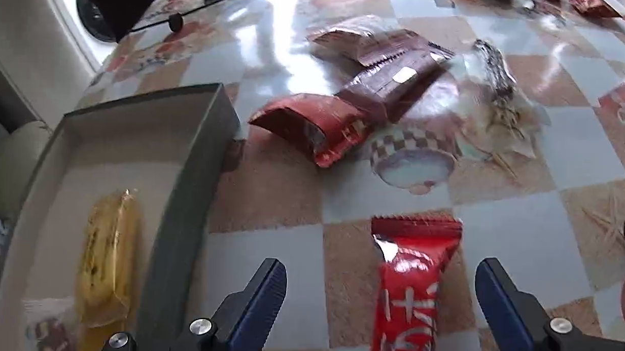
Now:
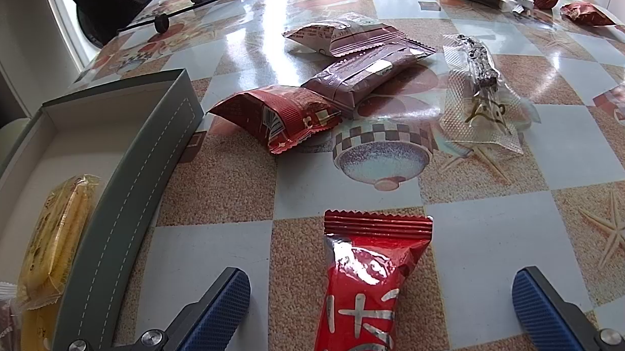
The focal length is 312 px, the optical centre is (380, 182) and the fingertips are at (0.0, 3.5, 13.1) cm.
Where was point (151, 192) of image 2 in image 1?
[203, 202]
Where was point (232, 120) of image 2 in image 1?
[272, 130]
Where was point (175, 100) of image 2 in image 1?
[216, 113]
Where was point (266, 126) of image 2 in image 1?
[308, 139]
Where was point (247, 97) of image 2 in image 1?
[287, 111]
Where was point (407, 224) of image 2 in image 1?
[442, 227]
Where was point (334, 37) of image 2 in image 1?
[361, 45]
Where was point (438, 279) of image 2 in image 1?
[466, 271]
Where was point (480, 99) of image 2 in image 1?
[497, 108]
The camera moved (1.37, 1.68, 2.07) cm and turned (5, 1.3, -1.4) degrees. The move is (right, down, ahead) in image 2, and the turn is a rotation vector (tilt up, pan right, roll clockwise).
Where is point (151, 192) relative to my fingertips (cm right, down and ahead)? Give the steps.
Same point in image 1: (203, 202)
Lens distortion: too large to triangulate
Depth ≈ 12.7 cm
Right of the camera ≈ -11.6 cm
Down from the camera ≈ 0.5 cm
From the fingertips = (right, down, depth) − fingertips = (-11.6, 0.5, 12.7) − (0.0, 3.5, 13.1) = (-11.6, -3.0, -0.4) cm
Between the fingers? no
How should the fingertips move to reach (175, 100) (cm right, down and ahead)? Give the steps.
Same point in image 1: (216, 113)
Lens distortion: too large to triangulate
Depth ≈ 13.8 cm
Right of the camera ≈ -11.1 cm
Down from the camera ≈ -4.5 cm
From the fingertips = (right, down, depth) − fingertips = (-11.1, -4.5, 13.8) − (0.0, 3.5, 13.1) = (-11.1, -8.0, 0.7) cm
Between the fingers? no
